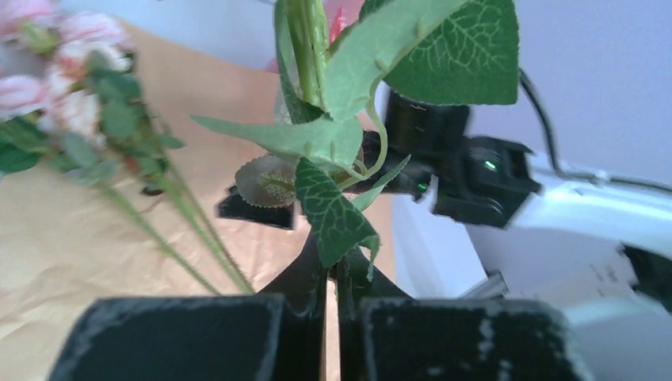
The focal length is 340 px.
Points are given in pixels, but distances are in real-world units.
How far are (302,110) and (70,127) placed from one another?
0.356 metres

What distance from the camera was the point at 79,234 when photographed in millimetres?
340

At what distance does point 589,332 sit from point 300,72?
2.981ft

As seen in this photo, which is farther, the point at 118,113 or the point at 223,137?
the point at 223,137

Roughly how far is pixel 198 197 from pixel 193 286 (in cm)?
11.6

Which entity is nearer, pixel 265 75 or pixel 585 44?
pixel 265 75

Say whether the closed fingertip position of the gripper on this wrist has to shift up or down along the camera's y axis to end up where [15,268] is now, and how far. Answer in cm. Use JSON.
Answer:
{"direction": "down", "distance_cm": 4.7}

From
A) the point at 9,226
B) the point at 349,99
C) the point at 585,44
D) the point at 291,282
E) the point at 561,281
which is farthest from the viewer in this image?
the point at 585,44

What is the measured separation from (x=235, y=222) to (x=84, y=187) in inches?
6.76

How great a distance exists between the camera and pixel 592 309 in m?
0.410

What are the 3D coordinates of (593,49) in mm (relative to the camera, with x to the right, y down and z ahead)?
(520, -288, 684)

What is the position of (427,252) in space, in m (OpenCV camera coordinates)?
(0.187, 0.127, 0.709)

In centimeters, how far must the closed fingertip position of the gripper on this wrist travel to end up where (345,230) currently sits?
6.1

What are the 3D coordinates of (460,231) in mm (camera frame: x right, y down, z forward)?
(302, 97, 832)

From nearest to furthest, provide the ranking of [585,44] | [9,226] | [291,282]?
[291,282], [9,226], [585,44]

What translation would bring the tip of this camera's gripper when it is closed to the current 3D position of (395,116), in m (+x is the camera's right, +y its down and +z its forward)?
(0.047, -0.077, 0.118)

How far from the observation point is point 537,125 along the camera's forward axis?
0.767 m

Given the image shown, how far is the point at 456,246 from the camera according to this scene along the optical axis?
79.4 cm

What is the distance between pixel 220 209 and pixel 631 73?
0.786 meters

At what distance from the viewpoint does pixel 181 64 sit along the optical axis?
489 millimetres

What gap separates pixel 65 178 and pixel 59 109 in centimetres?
7.0

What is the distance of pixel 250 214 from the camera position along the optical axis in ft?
1.082

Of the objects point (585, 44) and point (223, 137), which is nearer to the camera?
point (223, 137)

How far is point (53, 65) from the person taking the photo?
1.120ft

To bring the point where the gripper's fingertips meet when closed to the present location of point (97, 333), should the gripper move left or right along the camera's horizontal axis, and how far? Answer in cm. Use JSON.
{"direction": "left", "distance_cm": 2.1}

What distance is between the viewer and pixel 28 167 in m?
0.328

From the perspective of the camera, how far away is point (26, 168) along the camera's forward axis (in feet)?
1.066
